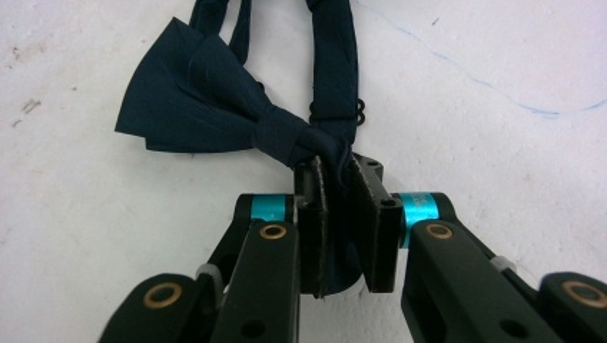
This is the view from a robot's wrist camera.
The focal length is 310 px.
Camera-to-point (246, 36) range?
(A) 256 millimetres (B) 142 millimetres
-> B
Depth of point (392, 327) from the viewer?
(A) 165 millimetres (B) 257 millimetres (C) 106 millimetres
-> C
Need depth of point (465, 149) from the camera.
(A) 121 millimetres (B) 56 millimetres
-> A
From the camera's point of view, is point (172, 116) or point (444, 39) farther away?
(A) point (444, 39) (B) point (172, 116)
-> A
